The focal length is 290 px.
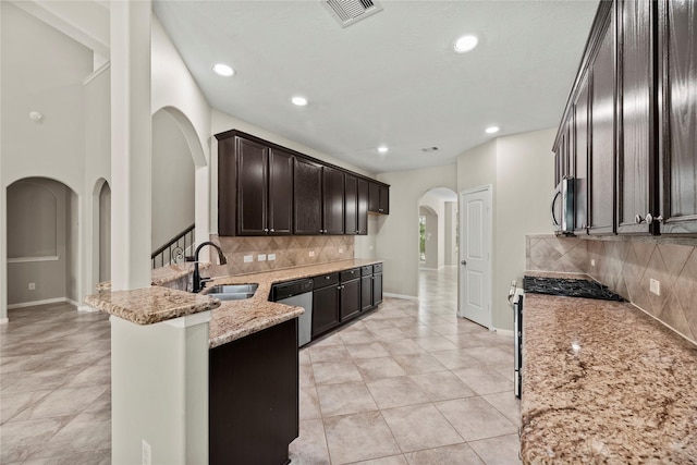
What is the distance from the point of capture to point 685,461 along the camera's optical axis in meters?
0.57

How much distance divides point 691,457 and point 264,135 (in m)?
4.12

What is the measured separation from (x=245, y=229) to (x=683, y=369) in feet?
10.3

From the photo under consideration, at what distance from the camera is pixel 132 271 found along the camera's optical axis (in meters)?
1.42

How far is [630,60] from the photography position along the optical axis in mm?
1050

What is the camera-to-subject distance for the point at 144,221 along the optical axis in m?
1.49

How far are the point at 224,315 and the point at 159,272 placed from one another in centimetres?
106

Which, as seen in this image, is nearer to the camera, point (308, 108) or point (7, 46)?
point (308, 108)

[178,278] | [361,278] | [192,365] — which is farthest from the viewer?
[361,278]

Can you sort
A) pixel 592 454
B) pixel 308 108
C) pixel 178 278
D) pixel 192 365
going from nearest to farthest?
pixel 592 454, pixel 192 365, pixel 178 278, pixel 308 108

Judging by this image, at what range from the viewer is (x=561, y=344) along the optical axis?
1.24 metres

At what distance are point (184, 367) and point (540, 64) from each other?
3.12 metres

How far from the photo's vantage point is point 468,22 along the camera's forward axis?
1.87m

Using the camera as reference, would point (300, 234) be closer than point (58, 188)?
Yes

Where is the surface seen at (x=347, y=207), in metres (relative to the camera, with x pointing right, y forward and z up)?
(-0.01, 4.94, 0.43)

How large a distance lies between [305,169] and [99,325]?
3.72 meters

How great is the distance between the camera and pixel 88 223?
5.08 m

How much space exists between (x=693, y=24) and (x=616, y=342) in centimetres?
117

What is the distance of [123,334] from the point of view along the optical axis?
1.36 m

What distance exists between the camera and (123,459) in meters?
1.38

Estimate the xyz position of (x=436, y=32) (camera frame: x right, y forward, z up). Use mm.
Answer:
(598, 1964, 1367)

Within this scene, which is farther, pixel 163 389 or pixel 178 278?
pixel 178 278

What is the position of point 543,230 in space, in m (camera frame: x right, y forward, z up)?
(2.56, 3.77, 0.03)
